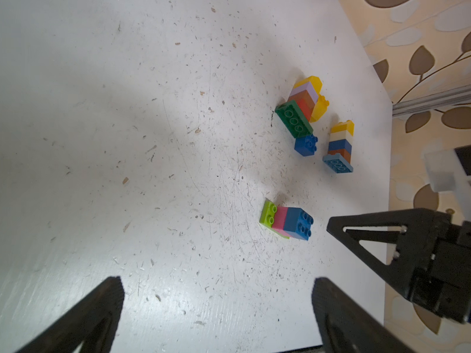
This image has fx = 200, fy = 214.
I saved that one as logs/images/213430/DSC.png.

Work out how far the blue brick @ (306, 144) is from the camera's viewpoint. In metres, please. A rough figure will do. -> 0.34 metres
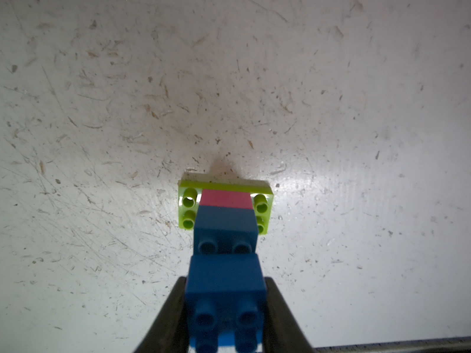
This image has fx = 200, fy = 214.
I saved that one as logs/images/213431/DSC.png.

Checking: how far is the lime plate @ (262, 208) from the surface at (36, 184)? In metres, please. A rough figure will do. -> 0.16 metres
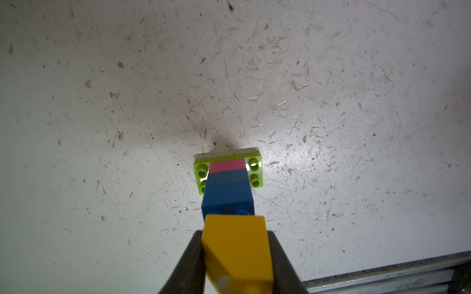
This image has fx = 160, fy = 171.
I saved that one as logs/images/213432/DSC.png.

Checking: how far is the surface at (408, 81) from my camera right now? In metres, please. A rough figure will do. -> 0.14 metres
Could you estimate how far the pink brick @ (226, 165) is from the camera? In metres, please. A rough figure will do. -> 0.14 metres
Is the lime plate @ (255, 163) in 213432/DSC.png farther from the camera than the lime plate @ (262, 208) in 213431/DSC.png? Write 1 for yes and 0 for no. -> 1
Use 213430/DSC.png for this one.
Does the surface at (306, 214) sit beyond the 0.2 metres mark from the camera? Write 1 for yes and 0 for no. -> 1
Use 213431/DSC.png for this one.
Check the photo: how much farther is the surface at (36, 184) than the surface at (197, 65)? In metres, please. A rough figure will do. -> 0.02 metres
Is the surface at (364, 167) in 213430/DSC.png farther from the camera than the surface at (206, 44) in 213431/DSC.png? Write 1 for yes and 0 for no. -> 1
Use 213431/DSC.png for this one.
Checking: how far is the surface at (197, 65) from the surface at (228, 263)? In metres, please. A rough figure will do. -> 0.10 metres
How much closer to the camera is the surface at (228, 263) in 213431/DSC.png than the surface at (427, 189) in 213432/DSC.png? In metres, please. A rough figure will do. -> 0.10 metres
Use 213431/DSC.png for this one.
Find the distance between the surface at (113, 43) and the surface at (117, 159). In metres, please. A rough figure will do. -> 0.06 metres
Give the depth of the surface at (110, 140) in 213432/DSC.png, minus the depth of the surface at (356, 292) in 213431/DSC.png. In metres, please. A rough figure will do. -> -0.03 metres
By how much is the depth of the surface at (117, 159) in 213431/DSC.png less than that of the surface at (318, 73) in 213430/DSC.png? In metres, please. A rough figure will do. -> 0.29 metres
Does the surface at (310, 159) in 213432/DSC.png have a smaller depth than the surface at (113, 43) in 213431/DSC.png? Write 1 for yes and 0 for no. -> 0
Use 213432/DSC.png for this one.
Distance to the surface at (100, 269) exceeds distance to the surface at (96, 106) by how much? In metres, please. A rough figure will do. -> 0.06 metres
